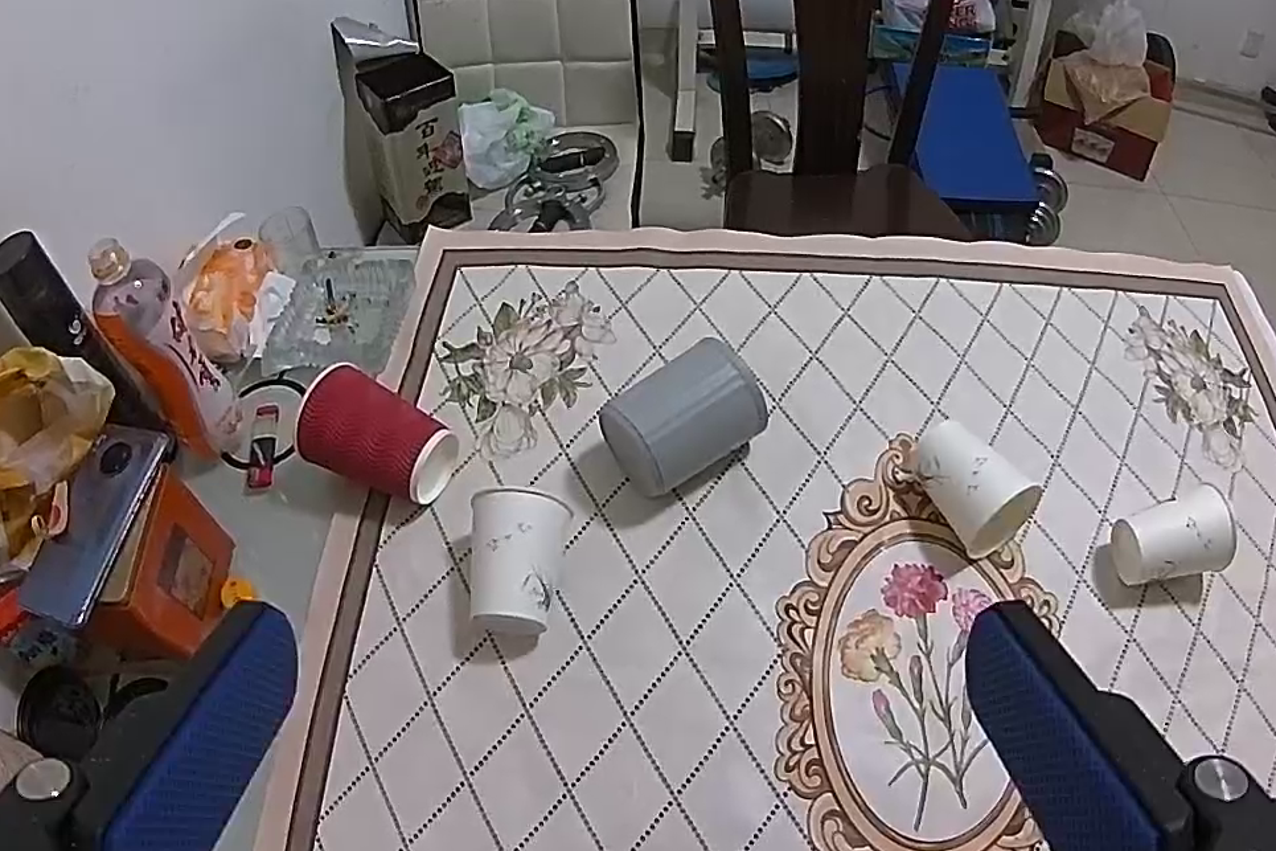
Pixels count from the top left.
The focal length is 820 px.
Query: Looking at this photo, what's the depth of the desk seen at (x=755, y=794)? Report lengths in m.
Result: 0.463
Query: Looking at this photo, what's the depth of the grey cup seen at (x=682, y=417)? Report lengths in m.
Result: 0.568
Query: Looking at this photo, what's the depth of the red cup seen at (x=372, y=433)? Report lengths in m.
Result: 0.579
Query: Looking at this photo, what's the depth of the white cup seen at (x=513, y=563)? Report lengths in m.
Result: 0.518
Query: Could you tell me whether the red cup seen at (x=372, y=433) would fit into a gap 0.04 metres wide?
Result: no
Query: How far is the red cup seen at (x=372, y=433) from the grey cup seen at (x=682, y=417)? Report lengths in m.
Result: 0.228
